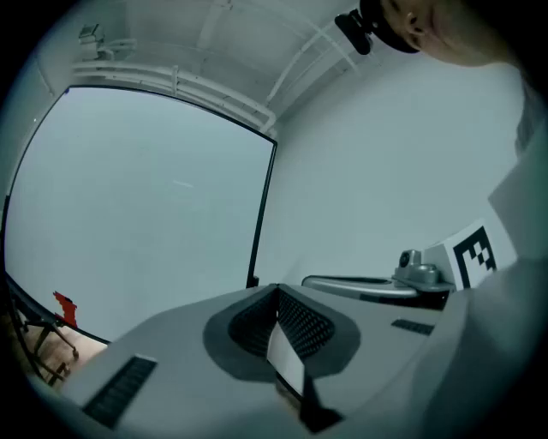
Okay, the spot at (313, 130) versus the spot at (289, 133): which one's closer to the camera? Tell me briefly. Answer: Should be the spot at (313, 130).
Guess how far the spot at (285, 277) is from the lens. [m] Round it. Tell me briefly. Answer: 1.09 m or so.
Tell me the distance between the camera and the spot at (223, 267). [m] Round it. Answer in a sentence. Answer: The depth is 0.39 m.
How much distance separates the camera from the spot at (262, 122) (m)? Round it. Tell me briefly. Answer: About 1.53 m.
